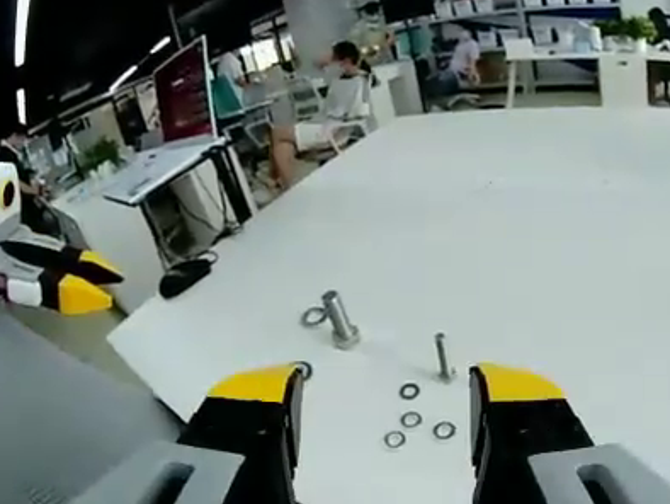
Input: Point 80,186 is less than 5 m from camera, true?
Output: yes
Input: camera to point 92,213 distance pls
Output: approx. 1.75 m
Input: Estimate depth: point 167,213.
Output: approx. 2.58 m
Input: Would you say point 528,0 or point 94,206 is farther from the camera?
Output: point 528,0
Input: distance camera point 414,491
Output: approx. 0.23 m
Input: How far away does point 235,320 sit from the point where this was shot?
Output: approx. 0.49 m
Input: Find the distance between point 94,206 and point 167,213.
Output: approx. 0.84 m
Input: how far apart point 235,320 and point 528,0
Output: approx. 5.94 m
